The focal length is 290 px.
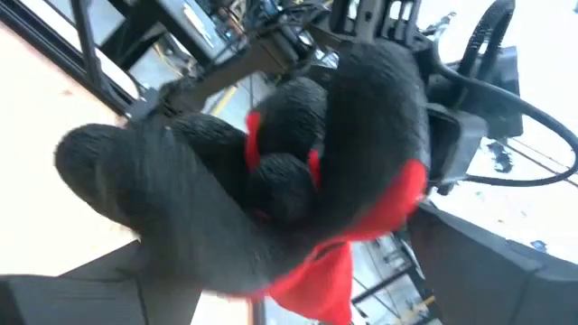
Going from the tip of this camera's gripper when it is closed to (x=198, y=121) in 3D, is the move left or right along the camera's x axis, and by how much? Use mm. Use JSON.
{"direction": "left", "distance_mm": 40}

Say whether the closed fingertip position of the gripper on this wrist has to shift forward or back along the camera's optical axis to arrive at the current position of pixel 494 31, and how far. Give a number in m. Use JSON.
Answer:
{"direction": "forward", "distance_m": 0.106}

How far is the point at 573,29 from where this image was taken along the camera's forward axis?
224.5 cm

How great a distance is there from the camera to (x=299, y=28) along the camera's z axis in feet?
1.540

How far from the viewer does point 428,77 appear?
9.88 inches

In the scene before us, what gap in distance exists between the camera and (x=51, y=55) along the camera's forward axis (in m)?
0.562

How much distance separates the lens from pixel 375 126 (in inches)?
2.83

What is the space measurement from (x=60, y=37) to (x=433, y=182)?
0.749 metres

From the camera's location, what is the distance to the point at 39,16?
0.590 meters

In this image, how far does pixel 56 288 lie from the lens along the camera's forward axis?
0.130 feet

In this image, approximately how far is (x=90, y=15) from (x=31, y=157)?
312 mm

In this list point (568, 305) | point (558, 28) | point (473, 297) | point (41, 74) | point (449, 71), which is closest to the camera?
point (568, 305)

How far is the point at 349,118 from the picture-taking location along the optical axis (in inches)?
2.93

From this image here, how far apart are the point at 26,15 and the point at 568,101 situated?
351.5 centimetres

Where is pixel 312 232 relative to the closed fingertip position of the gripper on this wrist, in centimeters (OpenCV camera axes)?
(-0.3, 0.1, -2.7)

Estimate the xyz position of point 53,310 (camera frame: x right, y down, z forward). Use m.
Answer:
(-0.032, 0.020, 0.039)

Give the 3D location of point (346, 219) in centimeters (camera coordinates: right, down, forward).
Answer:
(1.6, 1.5, 8.0)

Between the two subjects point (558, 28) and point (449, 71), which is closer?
point (449, 71)

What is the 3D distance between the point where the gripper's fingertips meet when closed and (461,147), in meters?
0.133

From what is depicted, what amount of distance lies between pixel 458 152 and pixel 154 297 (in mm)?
192

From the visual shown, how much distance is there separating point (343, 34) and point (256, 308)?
55.9 centimetres

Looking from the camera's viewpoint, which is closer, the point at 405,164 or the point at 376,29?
the point at 405,164

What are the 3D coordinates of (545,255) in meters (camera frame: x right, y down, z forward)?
(0.060, 0.021, 0.067)

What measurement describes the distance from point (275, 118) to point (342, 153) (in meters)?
0.030

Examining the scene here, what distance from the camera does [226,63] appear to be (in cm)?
56.8

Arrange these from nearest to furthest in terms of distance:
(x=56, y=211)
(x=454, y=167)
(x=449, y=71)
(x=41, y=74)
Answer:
(x=454, y=167)
(x=449, y=71)
(x=56, y=211)
(x=41, y=74)

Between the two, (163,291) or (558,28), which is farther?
(558,28)
